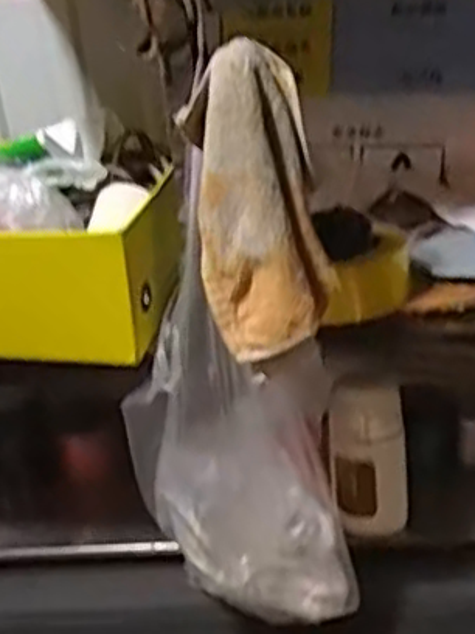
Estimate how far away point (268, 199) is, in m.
0.659
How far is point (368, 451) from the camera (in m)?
0.899
